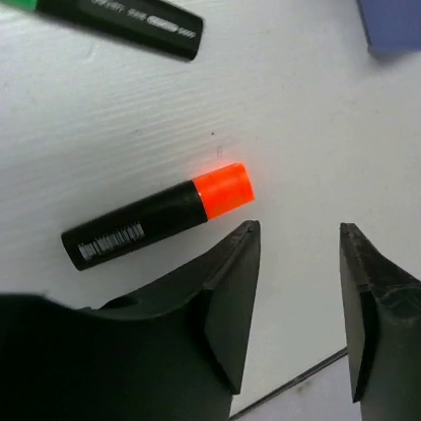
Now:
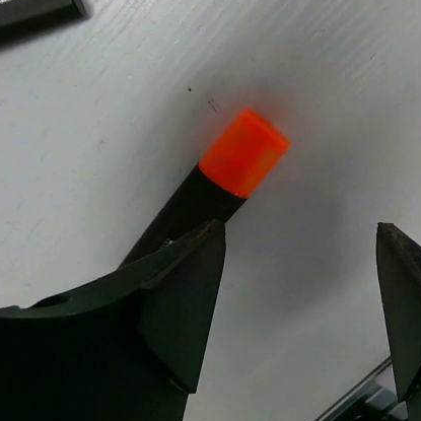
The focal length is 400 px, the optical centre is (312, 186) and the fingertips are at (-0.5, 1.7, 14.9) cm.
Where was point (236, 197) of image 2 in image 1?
[205, 215]
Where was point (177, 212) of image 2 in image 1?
[156, 205]
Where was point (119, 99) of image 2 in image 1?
[167, 113]
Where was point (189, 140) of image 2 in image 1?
[190, 162]
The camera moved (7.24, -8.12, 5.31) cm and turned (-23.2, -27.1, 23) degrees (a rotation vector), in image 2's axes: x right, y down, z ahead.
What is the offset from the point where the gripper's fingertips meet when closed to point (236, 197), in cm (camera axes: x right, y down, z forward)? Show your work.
Same point in image 1: (205, 215)
Lens distortion: small
Without the rotation = (205, 215) rotated by (23.2, 27.1, -23) degrees = (381, 52)
Parallax in x = 381 − 236 = 145 px
Pixels from centre = 381 − 312 = 69 px
Depth = (focal length × move right − pixels from centre × move ahead) / parallax = (400 × 7.24 − 69 × 5.31) / 145 = (2896 − 366.39) / 145 = 2529.61 / 145 = 17.4 cm
Right of the camera = (x − centre x) × depth / focal length = (236 − 312) × 17.4 / 400 = -3.3 cm
Down from the camera = (y − centre y) × depth / focal length = (197 − 186) × 17.4 / 400 = 0.5 cm
From the fingertips = (right, down, depth) − fingertips = (-3.3, 0.5, 17.4) − (-0.5, 1.7, 14.9) = (-2.8, -1.2, 2.5) cm
Would closing now pinch that exact spot? no
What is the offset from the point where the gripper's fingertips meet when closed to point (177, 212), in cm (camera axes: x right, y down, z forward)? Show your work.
Same point in image 1: (156, 205)
Lens distortion: small
Without the rotation = (156, 205) rotated by (23.2, 27.1, -23) degrees = (334, 64)
Parallax in x = 334 − 177 = 157 px
Pixels from centre = 334 − 312 = 22 px
Depth = (focal length × move right − pixels from centre × move ahead) / parallax = (400 × 7.24 − 22 × 5.31) / 157 = (2896 − 116.82) / 157 = 2779.18 / 157 = 17.7 cm
Right of the camera = (x − centre x) × depth / focal length = (177 − 312) × 17.7 / 400 = -6.0 cm
Down from the camera = (y − centre y) × depth / focal length = (212 − 186) × 17.7 / 400 = 1.2 cm
From the fingertips = (right, down, depth) − fingertips = (-6.0, 1.2, 17.7) − (-0.5, 1.7, 14.9) = (-5.5, -0.5, 2.8) cm
Would closing now pinch that exact spot? no
